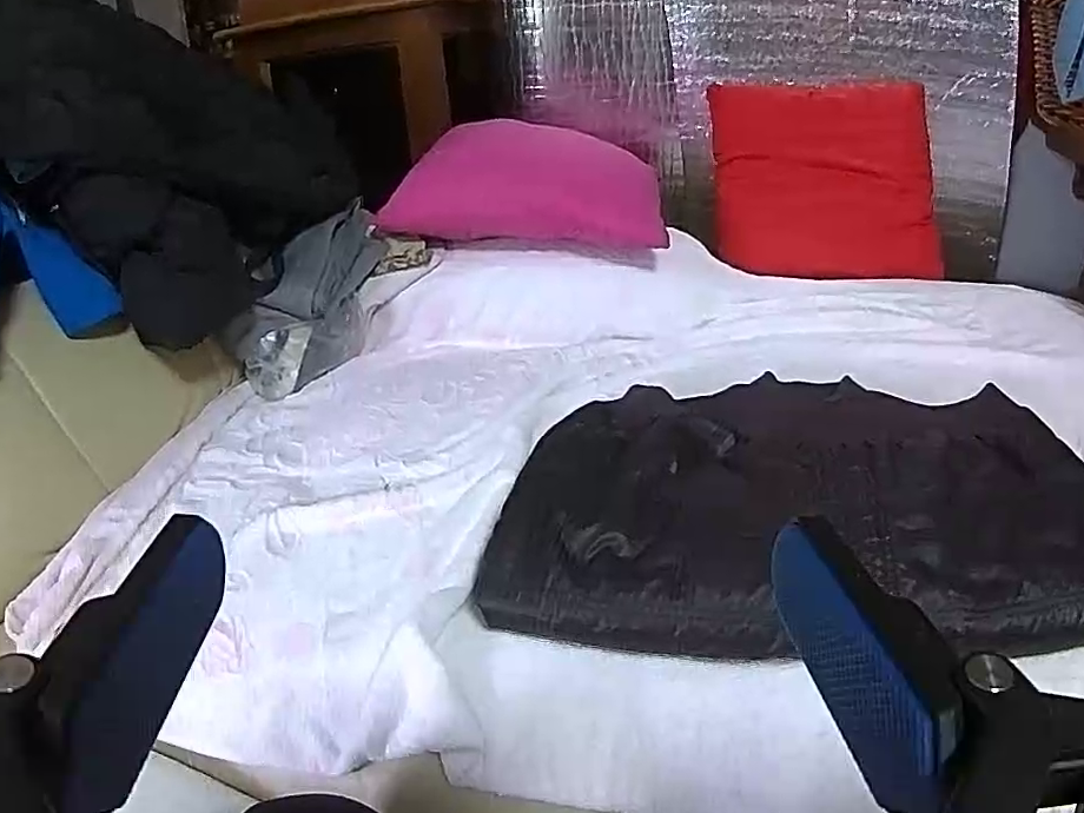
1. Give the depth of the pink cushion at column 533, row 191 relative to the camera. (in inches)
Roughly 38.7 in from the viewpoint.
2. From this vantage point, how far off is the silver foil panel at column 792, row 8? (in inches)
I'd say 45.3 in.
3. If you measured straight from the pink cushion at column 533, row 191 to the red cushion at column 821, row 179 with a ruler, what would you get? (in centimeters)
Just about 53.2 cm.
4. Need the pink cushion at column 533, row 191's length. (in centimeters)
Approximately 37.3 cm.
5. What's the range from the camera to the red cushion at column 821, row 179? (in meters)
About 1.130 m from the camera.
